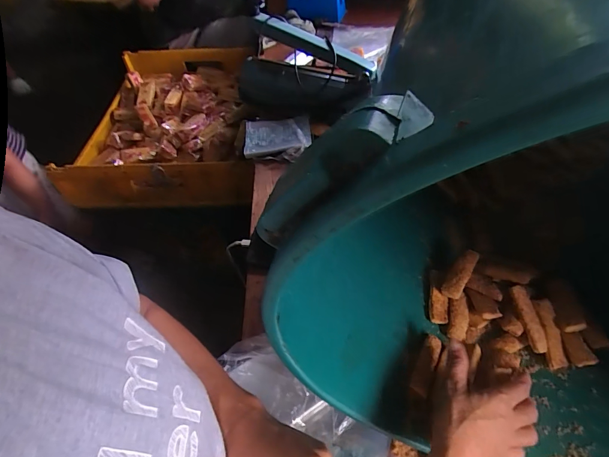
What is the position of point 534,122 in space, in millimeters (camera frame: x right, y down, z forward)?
(64, -29, 100)

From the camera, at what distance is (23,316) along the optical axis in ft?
0.670

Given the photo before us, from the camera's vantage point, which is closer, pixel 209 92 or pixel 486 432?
pixel 486 432

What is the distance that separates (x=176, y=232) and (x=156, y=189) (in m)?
0.388

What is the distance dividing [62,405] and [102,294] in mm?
84

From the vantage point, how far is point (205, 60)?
116.6 centimetres

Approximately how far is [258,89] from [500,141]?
0.791 m

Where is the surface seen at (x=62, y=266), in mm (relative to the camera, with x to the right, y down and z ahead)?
(-158, 25, 236)

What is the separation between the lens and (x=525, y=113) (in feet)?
0.329

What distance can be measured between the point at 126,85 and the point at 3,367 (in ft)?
3.800

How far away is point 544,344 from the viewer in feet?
1.317

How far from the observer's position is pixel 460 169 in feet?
0.386

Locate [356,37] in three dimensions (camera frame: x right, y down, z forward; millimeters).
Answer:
(141, -519, 984)

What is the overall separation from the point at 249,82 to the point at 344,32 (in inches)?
13.82

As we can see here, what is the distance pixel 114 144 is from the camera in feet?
3.313

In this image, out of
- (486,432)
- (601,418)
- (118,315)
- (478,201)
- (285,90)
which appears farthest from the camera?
(285,90)

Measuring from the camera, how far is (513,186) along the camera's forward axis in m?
0.583

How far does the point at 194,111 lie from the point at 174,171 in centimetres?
27.1

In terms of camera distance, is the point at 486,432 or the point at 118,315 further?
the point at 486,432

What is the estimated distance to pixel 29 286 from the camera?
0.708 feet

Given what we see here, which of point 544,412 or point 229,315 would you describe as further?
point 229,315

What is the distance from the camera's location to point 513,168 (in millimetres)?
580

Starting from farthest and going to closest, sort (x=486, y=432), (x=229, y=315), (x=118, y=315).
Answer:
1. (x=229, y=315)
2. (x=486, y=432)
3. (x=118, y=315)
